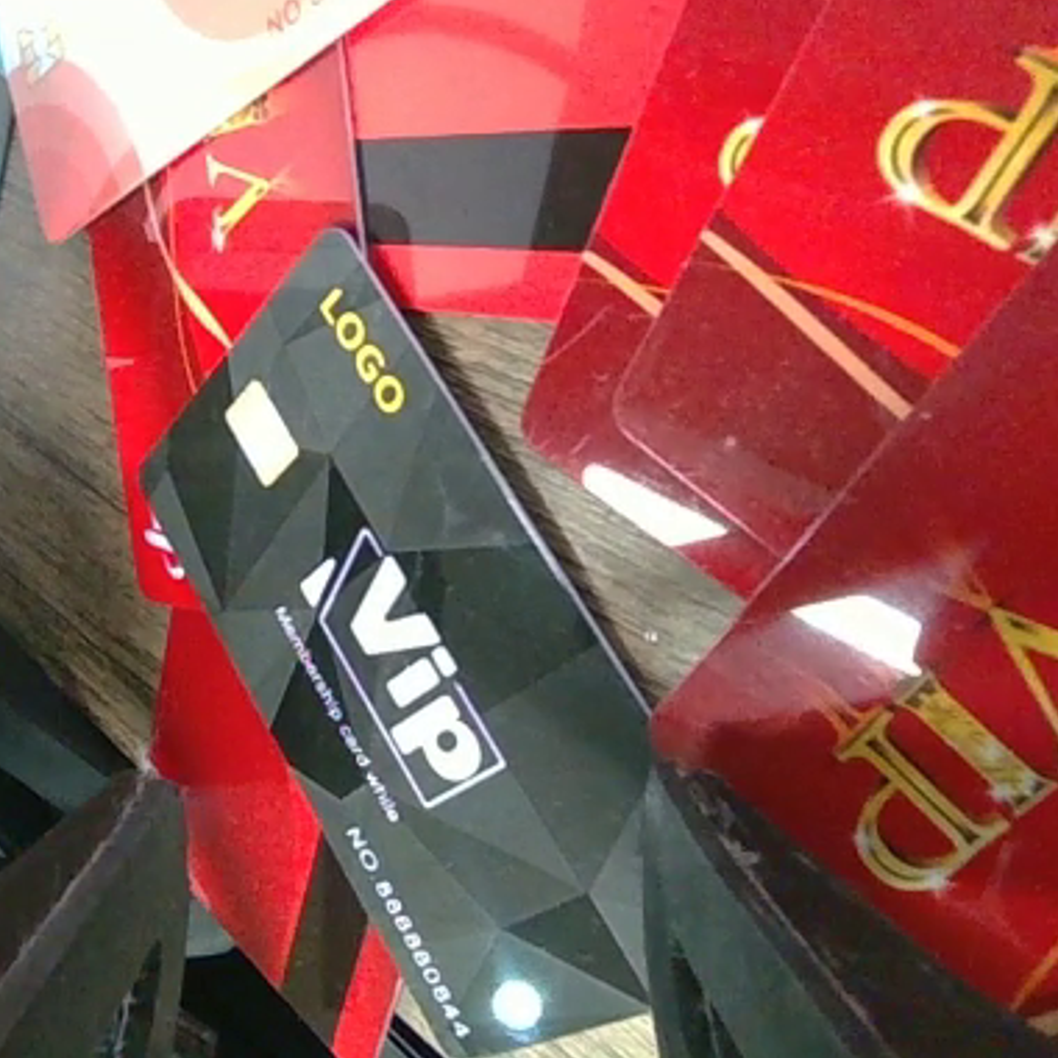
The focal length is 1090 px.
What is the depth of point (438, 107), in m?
0.108
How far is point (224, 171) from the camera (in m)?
0.131
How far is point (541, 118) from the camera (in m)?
0.100
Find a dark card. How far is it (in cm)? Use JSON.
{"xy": [435, 680], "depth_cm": 11.9}
